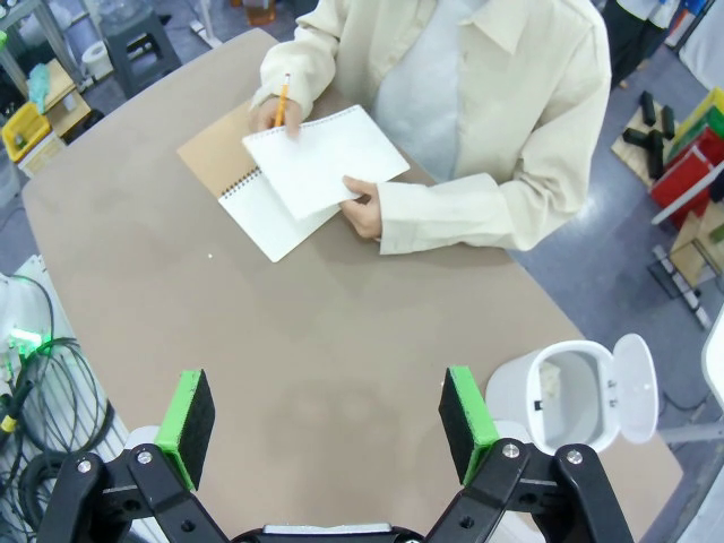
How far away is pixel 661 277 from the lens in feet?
5.216

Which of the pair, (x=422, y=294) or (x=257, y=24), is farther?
(x=257, y=24)

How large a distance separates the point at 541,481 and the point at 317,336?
0.468 m

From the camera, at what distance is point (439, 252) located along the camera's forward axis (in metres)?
0.592

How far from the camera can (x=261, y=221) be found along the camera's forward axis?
1.935 feet

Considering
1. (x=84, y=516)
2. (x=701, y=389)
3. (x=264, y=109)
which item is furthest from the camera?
(x=701, y=389)

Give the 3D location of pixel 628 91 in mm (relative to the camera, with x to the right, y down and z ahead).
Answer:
(1664, -1188, 2001)

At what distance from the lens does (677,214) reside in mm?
1619

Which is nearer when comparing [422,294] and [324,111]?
[422,294]

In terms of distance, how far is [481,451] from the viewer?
99 millimetres

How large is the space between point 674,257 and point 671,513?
1150mm

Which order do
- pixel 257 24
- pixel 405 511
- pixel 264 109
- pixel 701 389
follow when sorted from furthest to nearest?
pixel 257 24, pixel 701 389, pixel 264 109, pixel 405 511

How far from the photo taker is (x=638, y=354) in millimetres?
342

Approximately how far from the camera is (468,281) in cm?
58.0

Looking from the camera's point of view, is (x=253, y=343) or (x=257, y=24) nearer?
(x=253, y=343)

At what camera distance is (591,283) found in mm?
1553

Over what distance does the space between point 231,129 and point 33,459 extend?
72.3 centimetres

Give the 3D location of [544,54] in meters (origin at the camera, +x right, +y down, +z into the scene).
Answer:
(0.222, -0.275, 0.415)

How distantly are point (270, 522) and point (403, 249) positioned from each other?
1.328 feet

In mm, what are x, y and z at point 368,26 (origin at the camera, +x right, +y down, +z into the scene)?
(8, -403, 566)

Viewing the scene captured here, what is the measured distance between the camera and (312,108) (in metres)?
0.668

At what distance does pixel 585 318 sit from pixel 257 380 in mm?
1430

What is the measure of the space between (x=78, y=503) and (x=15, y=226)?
7.316ft
